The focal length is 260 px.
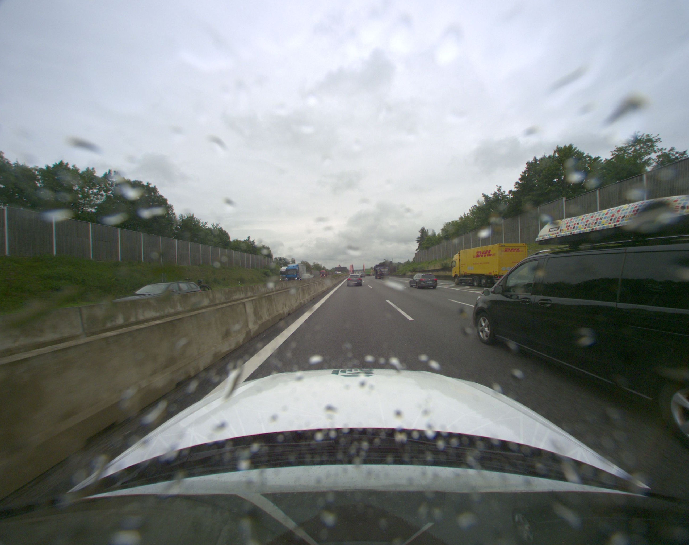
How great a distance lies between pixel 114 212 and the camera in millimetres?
41099

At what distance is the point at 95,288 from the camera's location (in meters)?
26.9

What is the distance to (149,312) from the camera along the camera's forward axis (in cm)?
829

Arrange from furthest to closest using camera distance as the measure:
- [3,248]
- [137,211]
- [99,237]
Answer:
[137,211], [99,237], [3,248]

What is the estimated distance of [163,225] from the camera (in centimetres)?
4511

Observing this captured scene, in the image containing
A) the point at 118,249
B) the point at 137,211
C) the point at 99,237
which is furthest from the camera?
the point at 137,211

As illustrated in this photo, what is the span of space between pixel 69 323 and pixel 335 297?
37.4 ft

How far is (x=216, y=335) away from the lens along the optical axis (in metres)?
4.71

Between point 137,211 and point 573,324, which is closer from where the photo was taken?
point 573,324

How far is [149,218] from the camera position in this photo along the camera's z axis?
47.0 meters

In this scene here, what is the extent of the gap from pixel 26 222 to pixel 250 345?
38.6 meters

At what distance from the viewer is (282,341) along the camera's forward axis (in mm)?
5858

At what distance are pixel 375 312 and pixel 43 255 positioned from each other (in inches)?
1538

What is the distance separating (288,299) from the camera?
9.95 meters

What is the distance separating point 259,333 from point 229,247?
7994 cm

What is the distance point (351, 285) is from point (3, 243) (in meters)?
34.3

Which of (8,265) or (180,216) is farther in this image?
(180,216)

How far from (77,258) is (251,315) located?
128ft

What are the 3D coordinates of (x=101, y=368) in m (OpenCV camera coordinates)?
(-2.52, 0.97, 2.62)

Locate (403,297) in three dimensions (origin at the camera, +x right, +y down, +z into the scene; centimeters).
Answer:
(330, 159, 1561)

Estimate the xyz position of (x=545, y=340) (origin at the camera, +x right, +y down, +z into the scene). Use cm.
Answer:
(286, 100, 376)

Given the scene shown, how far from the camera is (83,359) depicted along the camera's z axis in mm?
2450
